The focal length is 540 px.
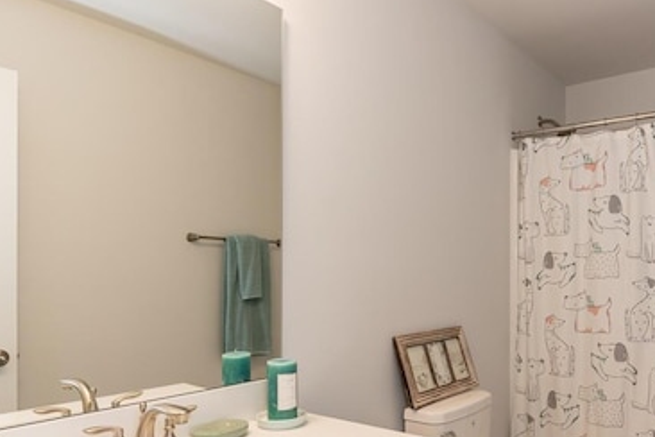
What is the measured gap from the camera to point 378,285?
1.80 metres

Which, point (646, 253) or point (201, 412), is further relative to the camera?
point (646, 253)

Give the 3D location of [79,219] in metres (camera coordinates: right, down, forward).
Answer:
(-0.49, 0.01, 1.22)

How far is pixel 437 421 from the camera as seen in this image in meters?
1.71

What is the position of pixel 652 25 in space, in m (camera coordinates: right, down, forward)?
(1.43, -0.85, 2.29)

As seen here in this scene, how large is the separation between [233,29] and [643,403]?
6.49ft

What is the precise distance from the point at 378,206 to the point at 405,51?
59 centimetres

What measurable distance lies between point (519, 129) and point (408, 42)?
88 centimetres

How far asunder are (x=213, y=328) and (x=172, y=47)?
2.23ft

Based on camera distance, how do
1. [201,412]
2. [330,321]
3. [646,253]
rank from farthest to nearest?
[646,253], [330,321], [201,412]

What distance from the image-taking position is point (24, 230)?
1.15m

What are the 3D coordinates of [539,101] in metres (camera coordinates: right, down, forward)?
(1.12, -0.61, 2.78)

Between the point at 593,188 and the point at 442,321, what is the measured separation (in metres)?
0.89

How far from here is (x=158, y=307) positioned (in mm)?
1327

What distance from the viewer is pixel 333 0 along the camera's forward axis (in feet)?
5.73

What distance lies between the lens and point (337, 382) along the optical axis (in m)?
1.64

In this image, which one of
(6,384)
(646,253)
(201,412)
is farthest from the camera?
(646,253)

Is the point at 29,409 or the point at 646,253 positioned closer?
the point at 29,409

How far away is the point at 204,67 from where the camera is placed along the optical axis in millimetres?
1482

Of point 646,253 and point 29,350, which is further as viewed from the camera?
point 646,253

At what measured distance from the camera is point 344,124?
1741 mm

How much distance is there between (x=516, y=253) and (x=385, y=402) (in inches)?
42.4

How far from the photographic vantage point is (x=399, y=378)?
6.01ft
